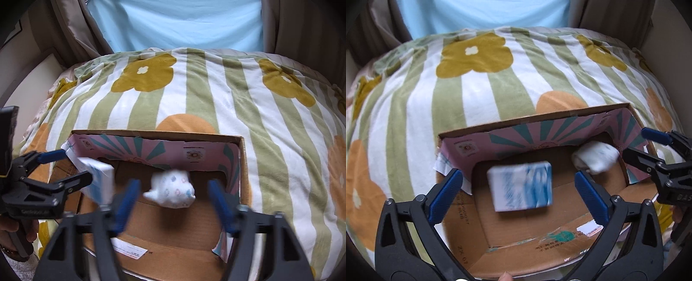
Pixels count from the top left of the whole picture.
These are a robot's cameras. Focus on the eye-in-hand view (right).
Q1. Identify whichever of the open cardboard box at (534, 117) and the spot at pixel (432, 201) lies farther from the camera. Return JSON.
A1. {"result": "open cardboard box at (534, 117)"}

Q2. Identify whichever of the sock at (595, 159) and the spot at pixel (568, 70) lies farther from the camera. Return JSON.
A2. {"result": "spot at pixel (568, 70)"}

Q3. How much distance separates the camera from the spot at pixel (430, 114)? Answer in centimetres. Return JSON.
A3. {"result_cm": 22.4}

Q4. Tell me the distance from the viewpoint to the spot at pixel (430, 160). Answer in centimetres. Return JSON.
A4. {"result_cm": 19.7}

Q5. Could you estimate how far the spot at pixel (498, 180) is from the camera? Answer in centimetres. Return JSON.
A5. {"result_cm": 17.3}

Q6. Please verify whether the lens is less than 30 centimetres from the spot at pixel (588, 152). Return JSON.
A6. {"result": true}

